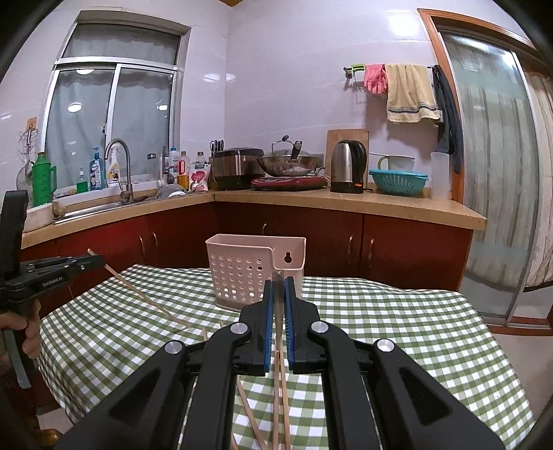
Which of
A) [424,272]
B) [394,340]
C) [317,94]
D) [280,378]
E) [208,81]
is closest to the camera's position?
[280,378]

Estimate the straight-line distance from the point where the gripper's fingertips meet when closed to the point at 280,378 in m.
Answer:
0.205

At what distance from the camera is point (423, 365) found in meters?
0.224

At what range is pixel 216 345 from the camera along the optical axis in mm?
63

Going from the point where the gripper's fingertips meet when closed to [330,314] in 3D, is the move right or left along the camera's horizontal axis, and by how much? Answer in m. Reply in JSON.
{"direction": "right", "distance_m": 0.103}

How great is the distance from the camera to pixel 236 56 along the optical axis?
139.7 centimetres

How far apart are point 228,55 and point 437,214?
2121 millimetres

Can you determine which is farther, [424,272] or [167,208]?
[167,208]

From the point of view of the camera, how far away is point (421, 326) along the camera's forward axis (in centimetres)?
31.2

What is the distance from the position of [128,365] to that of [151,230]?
0.649 metres

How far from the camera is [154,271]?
575mm

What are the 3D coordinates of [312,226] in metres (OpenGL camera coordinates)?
(0.121, 0.026, -0.749)

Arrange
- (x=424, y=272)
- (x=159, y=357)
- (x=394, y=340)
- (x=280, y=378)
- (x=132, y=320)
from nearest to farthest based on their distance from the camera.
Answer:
(x=159, y=357)
(x=280, y=378)
(x=394, y=340)
(x=132, y=320)
(x=424, y=272)

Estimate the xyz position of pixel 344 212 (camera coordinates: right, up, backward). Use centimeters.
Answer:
(21.3, 7.0, -66.7)

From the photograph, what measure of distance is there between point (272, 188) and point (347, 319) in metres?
0.701

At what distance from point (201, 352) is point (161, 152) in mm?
1600

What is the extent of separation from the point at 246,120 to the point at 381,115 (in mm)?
1025

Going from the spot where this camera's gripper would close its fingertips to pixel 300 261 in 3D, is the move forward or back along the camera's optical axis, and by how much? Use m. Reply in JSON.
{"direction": "forward", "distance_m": 0.269}

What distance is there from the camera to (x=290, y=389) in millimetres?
227

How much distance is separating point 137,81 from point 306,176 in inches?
61.47

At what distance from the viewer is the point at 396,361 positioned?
0.051 metres

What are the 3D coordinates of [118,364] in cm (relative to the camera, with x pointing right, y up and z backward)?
(-26.3, -21.6, -22.2)

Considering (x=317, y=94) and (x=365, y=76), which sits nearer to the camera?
(x=365, y=76)

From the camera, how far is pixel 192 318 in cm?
37.8

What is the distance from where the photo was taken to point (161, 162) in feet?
4.006

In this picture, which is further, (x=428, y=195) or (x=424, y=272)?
(x=428, y=195)

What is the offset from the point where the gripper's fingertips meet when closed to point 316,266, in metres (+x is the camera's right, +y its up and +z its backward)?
(0.139, -0.085, -0.650)
